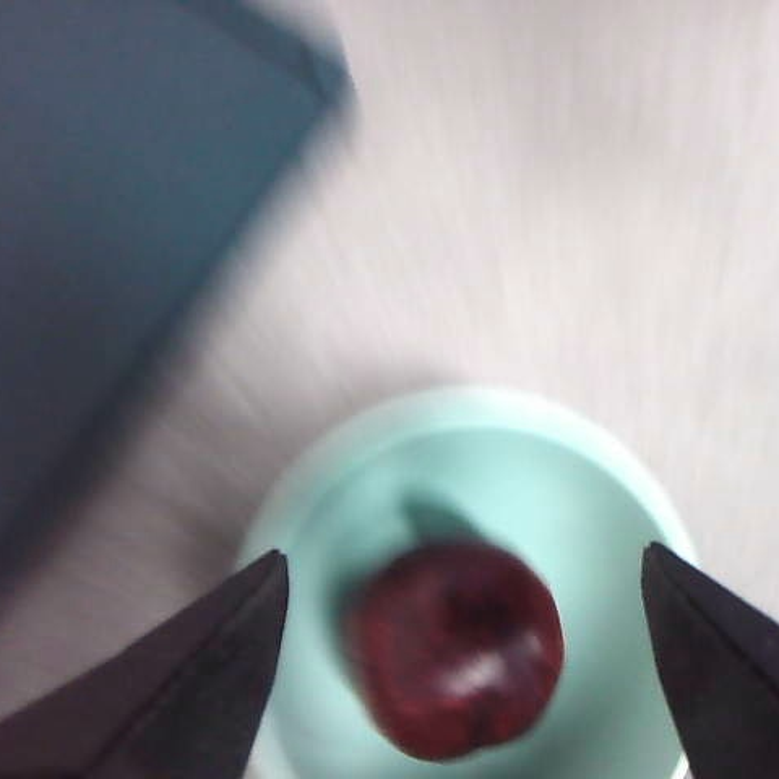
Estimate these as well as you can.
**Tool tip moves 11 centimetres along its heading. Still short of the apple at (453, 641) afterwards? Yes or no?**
no

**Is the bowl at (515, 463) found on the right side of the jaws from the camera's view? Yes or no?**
yes

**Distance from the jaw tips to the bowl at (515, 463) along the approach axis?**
12 centimetres

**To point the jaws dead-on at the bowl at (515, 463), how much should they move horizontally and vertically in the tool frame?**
right by 1 centimetre, down by 4 centimetres

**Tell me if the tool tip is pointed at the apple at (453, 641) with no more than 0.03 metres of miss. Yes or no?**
no

